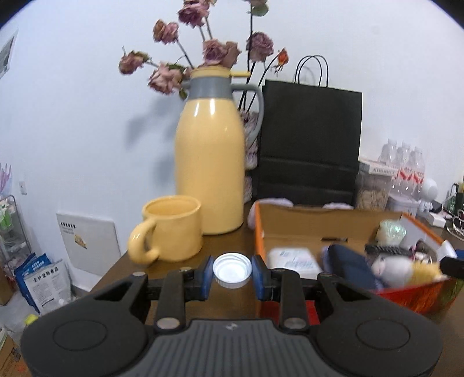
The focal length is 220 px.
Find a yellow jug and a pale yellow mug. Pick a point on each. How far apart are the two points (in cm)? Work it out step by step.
Yellow jug: at (210, 165), depth ≈ 36.6 cm
Pale yellow mug: at (170, 229), depth ≈ 30.2 cm
Difference across the image ≈ 11.6 cm
Depth difference = 36.6 - 30.2 = 6.4 cm
Distance = √(difference across the image² + depth difference²) = √(11.6² + 6.4²) = 13.2 cm
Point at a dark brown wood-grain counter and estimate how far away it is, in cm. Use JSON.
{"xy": [232, 241], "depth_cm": 38.9}
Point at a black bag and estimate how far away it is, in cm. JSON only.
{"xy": [310, 145], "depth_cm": 48.5}
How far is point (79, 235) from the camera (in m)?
0.84
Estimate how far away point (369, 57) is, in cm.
44.2
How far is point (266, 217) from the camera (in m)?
0.38
